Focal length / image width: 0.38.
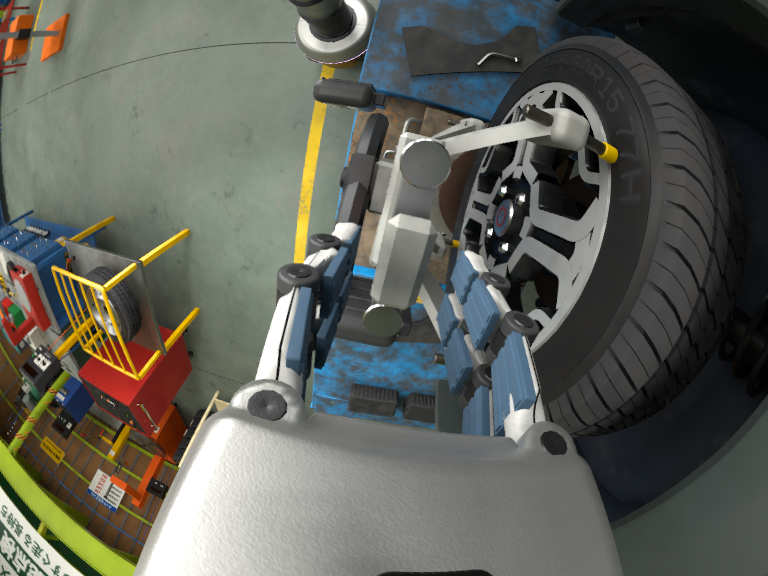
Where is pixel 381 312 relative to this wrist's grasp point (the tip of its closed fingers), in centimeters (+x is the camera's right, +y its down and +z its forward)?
(-1.1, 1.6, 7.1)

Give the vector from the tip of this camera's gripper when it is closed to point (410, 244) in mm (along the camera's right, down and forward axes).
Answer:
(6, -27, 13)

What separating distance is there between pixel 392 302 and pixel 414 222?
0.052 meters

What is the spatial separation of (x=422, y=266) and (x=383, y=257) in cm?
2.4

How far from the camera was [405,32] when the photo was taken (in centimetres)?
46.7

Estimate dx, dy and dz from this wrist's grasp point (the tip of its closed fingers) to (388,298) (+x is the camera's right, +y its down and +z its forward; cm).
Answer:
(-0.6, 0.4, 3.2)

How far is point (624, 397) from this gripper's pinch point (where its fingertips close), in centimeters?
19.4

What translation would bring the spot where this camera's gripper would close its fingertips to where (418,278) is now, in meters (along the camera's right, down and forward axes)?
(0.012, -0.008, 0.026)

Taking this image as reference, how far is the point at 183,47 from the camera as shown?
3.525 ft

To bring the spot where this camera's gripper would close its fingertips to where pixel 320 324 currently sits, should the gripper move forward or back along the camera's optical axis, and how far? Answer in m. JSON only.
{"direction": "back", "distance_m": 0.023}

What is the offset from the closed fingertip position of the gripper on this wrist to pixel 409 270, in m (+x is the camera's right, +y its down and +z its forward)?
(0.006, -0.012, 0.022)

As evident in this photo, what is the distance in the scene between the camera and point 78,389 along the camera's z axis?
8.220 feet

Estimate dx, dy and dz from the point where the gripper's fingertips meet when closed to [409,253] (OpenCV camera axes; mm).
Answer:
(5, -22, 16)

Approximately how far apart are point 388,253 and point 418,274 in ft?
0.073

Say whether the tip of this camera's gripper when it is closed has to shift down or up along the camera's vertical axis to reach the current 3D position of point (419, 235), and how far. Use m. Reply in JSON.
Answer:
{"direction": "up", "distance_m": 0.031}

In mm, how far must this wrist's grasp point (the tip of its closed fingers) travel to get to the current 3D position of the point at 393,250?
28

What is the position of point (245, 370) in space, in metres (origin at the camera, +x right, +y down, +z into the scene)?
(-1.284, 0.765, 2.422)

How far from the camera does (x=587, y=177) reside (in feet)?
0.692

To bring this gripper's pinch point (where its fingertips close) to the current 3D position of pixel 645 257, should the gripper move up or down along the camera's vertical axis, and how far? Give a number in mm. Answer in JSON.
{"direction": "up", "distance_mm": 23}

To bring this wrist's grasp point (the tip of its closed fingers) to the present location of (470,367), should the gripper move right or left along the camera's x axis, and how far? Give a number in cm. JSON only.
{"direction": "right", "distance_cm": 2.7}
